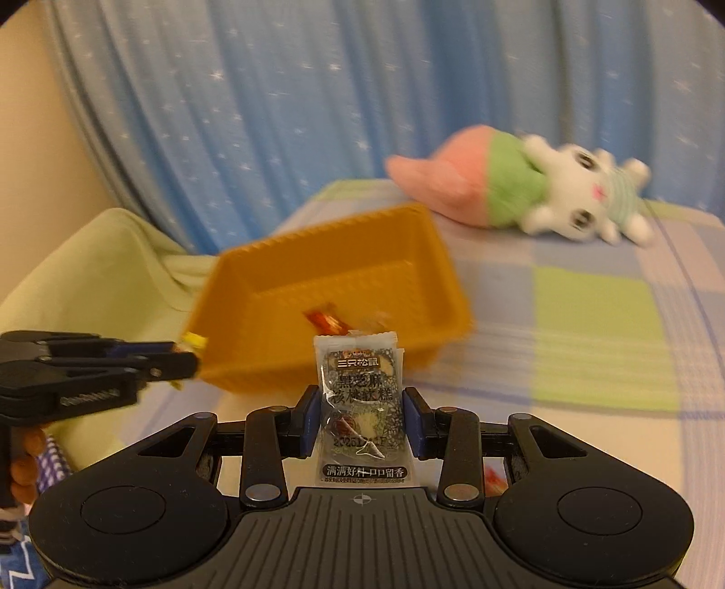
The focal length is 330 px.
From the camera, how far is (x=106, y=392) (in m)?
0.133

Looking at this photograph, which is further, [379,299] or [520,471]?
[379,299]

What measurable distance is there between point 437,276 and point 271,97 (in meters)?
0.638

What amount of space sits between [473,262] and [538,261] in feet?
0.270

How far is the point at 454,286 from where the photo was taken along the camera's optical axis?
0.897 feet

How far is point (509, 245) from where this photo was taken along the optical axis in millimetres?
402

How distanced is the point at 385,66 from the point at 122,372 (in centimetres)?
64.3

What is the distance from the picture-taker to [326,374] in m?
0.145

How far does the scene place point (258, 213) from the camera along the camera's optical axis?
915 mm

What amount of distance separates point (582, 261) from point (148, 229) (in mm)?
1316

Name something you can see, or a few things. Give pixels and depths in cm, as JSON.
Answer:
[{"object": "orange tray", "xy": [276, 332], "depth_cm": 38.8}, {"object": "checked tablecloth", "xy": [589, 317], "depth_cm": 29.2}]

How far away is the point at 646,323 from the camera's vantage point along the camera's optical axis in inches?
10.31

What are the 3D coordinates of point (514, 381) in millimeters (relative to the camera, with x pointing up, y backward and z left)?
(-60, -272, -133)

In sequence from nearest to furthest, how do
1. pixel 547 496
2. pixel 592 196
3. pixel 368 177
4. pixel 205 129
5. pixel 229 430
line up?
1. pixel 547 496
2. pixel 229 430
3. pixel 592 196
4. pixel 368 177
5. pixel 205 129

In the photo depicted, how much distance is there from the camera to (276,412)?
0.094 metres

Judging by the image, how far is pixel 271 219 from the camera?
0.916 metres

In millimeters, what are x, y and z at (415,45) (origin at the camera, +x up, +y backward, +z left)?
(488, -471, -98)

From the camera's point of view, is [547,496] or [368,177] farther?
[368,177]
